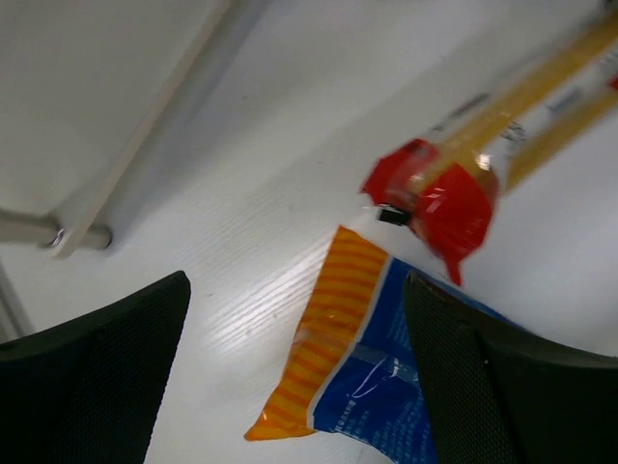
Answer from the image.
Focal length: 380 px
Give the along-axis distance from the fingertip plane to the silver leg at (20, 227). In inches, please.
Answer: 3.9 in.
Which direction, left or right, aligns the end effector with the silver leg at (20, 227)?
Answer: Left.
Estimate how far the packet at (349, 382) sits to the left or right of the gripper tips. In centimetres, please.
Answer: Right by 3.3 cm.
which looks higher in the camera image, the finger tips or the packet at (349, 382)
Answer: The finger tips.
